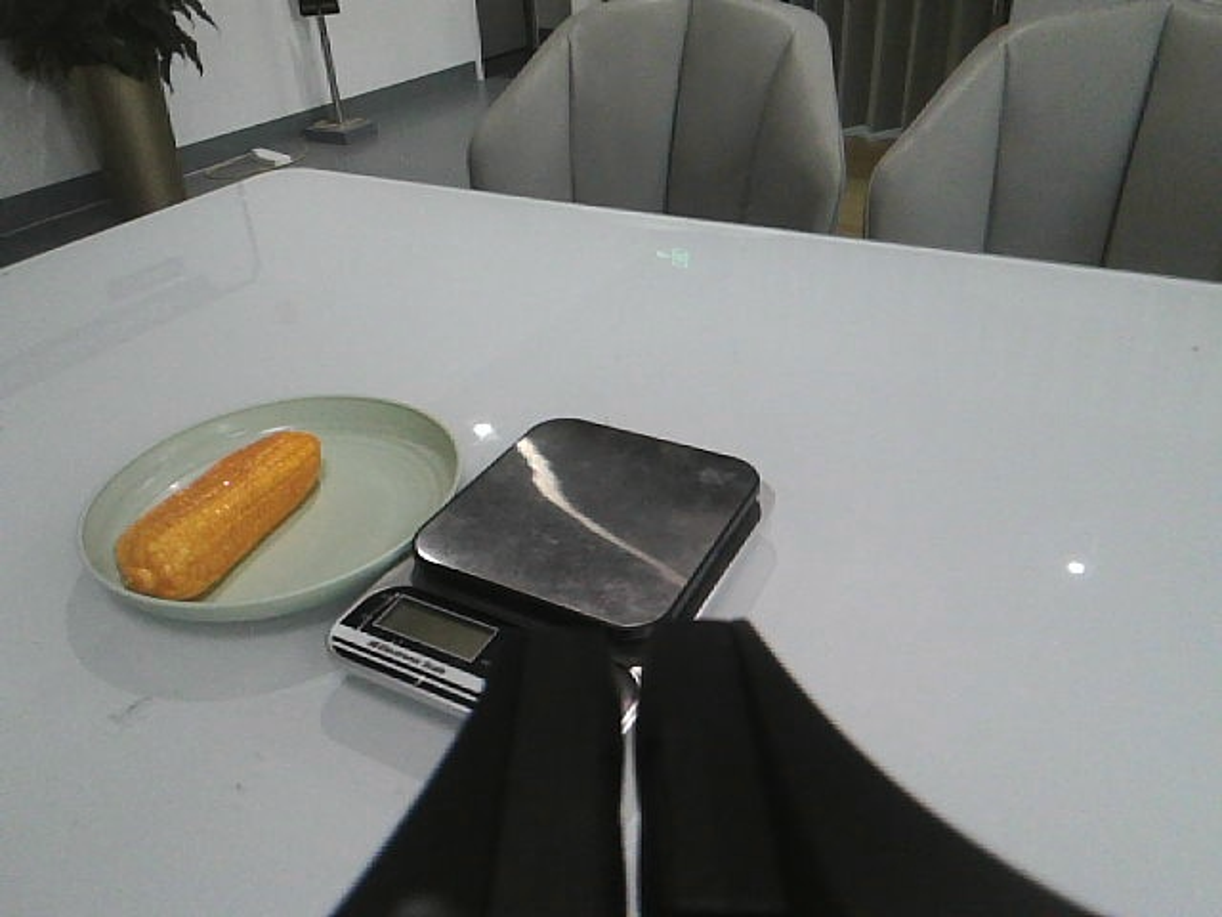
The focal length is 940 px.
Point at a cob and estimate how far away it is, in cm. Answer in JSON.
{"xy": [180, 549], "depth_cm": 45.1}
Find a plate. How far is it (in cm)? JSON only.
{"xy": [388, 457], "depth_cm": 56.9}
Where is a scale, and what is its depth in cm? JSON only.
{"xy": [600, 526], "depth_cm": 45.0}
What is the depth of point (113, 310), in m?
0.810
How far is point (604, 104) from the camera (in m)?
1.239
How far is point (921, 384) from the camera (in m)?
0.636
